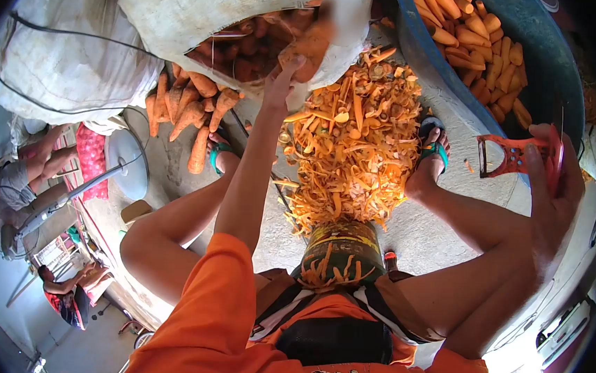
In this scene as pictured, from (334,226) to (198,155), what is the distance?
52.9cm

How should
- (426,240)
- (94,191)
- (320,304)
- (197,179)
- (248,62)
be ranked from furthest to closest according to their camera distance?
(94,191)
(197,179)
(426,240)
(248,62)
(320,304)

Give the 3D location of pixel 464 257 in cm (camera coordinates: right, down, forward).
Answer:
(69.5, 28.8, 65.7)

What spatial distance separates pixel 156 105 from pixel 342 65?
69.8 centimetres

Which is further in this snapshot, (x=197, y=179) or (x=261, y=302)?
(x=197, y=179)

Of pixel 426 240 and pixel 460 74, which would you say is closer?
pixel 460 74

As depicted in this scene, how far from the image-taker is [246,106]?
66.9 cm

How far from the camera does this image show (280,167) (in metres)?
0.72

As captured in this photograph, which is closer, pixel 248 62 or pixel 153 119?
pixel 248 62

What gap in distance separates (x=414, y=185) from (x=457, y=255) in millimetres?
445

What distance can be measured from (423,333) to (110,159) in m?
1.55

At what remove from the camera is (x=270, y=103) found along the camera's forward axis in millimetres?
379

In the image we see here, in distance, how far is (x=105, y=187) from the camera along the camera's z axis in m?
1.00

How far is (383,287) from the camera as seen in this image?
1.256 ft

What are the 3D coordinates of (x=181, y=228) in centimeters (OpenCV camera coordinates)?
(-26.0, 9.4, 42.7)

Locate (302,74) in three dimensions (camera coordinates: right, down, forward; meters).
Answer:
(0.011, -0.215, 0.376)

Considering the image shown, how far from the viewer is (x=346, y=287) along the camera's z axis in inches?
17.94

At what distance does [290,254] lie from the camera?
0.86 metres

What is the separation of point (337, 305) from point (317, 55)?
1.573 feet

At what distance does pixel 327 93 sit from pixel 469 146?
20.29 inches

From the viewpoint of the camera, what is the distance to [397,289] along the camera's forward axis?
0.35 meters

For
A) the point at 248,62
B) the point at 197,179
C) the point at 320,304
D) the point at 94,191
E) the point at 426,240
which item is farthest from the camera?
the point at 94,191

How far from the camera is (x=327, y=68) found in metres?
0.49
